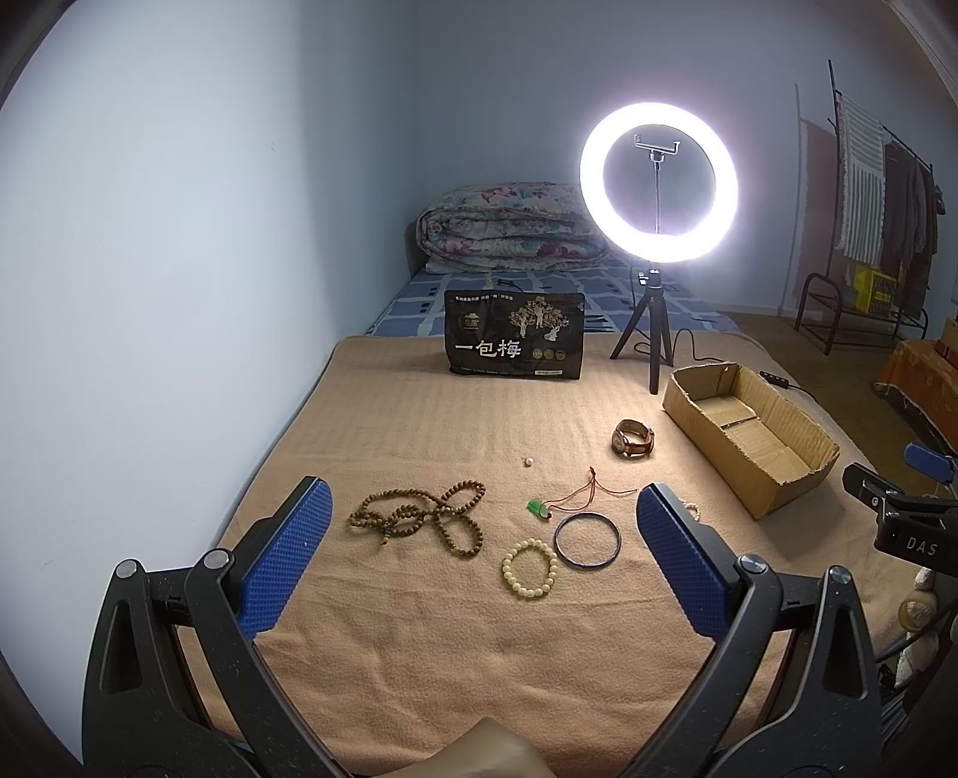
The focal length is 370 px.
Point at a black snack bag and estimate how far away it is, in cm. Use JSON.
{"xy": [497, 333], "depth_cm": 62.3}
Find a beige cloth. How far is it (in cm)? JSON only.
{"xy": [394, 644], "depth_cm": 25.6}
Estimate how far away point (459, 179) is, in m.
1.511
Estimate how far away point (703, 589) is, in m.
0.063
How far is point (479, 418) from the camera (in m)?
0.541
